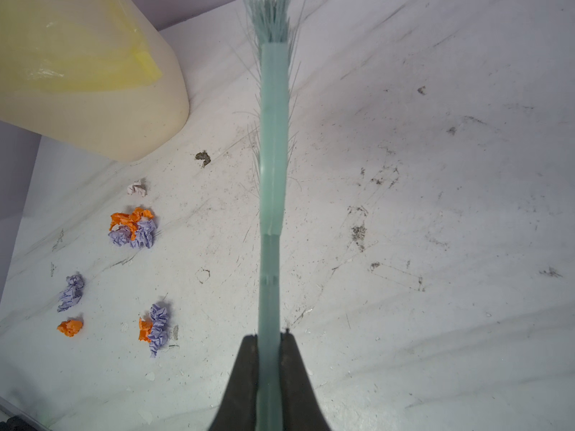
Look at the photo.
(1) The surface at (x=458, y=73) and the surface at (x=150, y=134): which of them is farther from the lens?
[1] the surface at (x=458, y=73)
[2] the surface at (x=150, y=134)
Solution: [2]
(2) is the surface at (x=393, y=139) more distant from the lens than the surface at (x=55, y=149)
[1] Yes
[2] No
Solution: [2]
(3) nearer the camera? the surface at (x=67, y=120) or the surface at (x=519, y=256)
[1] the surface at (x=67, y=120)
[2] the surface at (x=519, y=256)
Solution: [2]
